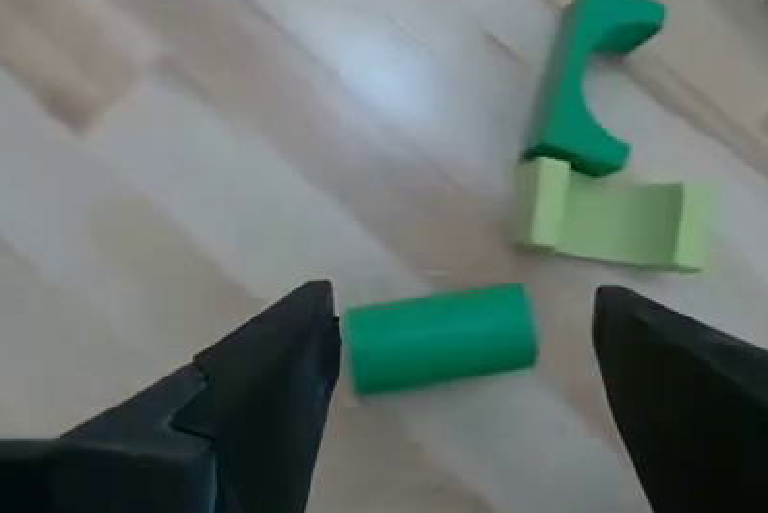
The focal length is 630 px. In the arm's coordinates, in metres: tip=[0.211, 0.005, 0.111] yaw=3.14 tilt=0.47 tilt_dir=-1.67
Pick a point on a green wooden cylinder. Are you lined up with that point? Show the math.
Green wooden cylinder: pixel (440, 339)
Going straight down, the gripper lands at: (431, 292)
Gap right in the picture ~ 0.002 m
Gap up in the picture ~ -0.015 m
Picture right, in the arm's axes = (cos(yaw), sin(yaw)) = (cos(3.14), sin(3.14)) = (-1.000, 0.002)
Picture up, in the arm's axes = (-sin(yaw), cos(yaw)) = (-0.002, -1.000)
Move = gap right * picture right + gap up * picture up = 0.002 * (-1.000, 0.002) + (-0.015) * (-0.002, -1.000) = (-0.002, 0.015) m
Target = tip + move = (0.211, 0.005) + (-0.002, 0.015) = (0.209, 0.020) m
Distance to move = sqrt((-0.002)**2 + 0.015**2) = 0.015 m
Lined up (within 0.02 m)? 0.015 < 0.02, so yes
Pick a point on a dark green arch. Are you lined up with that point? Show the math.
Dark green arch: pixel (569, 86)
Going straight down, the gripper lands at: (431, 292)
Gap right in the picture ~ 0.046 m
Gap up in the picture ~ 0.068 m
Picture right, in the arm's axes = (cos(yaw), sin(yaw)) = (cos(3.14), sin(3.14)) = (-1.000, 0.002)
Picture up, in the arm's axes = (-sin(yaw), cos(yaw)) = (-0.002, -1.000)
Move = gap right * picture right + gap up * picture up = 0.046 * (-1.000, 0.002) + 0.068 * (-0.002, -1.000) = (-0.046, -0.068) m
Target = tip + move = (0.211, 0.005) + (-0.046, -0.068) = (0.165, -0.063) m
Distance to move = sqrt((-0.046)**2 + (-0.068)**2) = 0.082 m
Lined up (within 0.02 m)? 0.082 >= 0.02, so no
